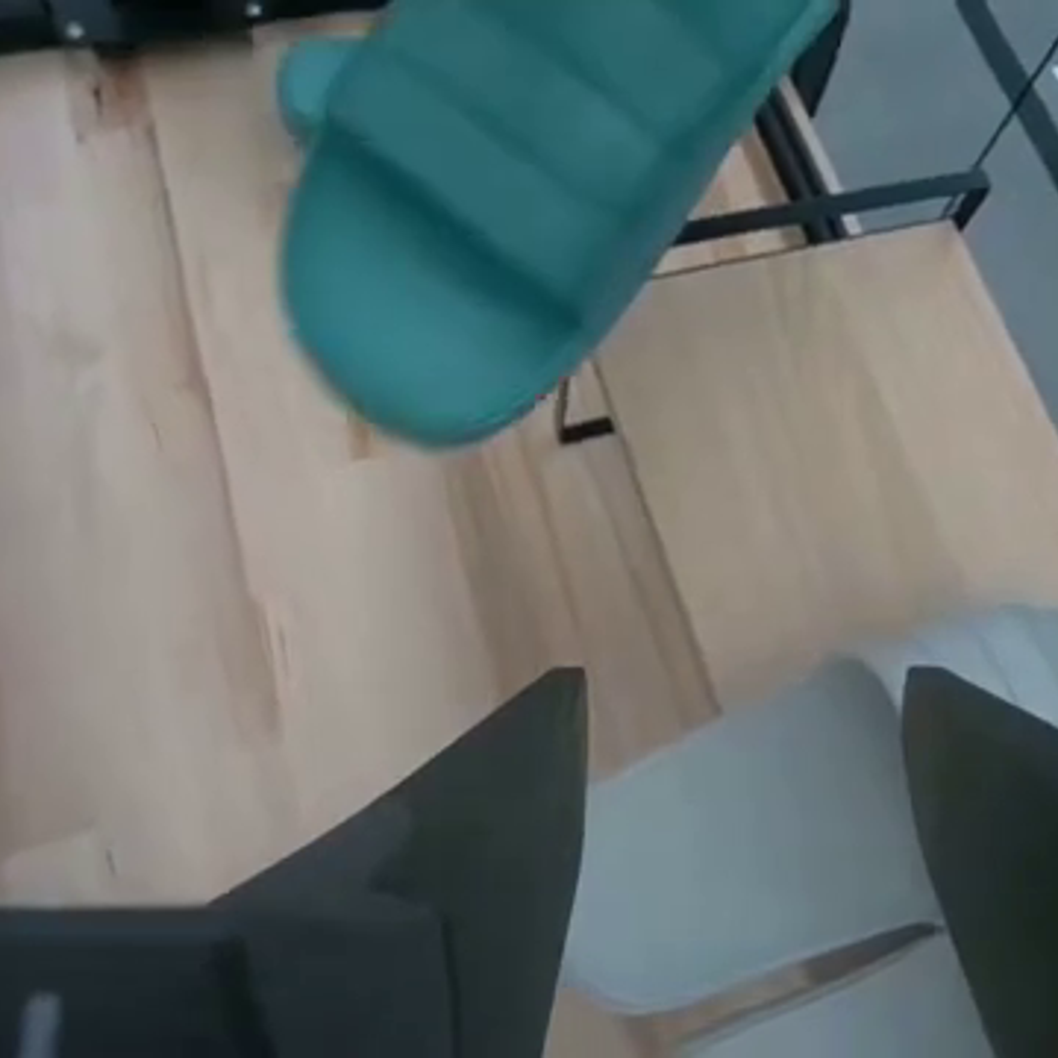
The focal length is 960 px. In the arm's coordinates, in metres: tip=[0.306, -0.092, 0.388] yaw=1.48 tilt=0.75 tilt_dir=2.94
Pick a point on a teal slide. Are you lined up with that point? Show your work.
Teal slide: at (521, 127)
Spot straight below the gripper: (632, 841)
Gap right in the image ~ -0.041 m
Gap up in the image ~ 0.159 m
Image right, in the arm's axes = (cos(yaw), sin(yaw)) = (cos(1.48), sin(1.48)) = (0.091, 0.996)
Image up, in the arm's axes = (-sin(yaw), cos(yaw)) = (-0.996, 0.091)
Move = gap right * image right + gap up * image up = -0.041 * (0.091, 0.996) + 0.159 * (-0.996, 0.091) = (-0.162, -0.026) m
Target = tip + move = (0.306, -0.092) + (-0.162, -0.026) = (0.144, -0.118) m
Length of the move = sqrt((-0.162)**2 + (-0.026)**2) = 0.164 m
Lined up (within 0.02 m)? 0.164 >= 0.02, so no
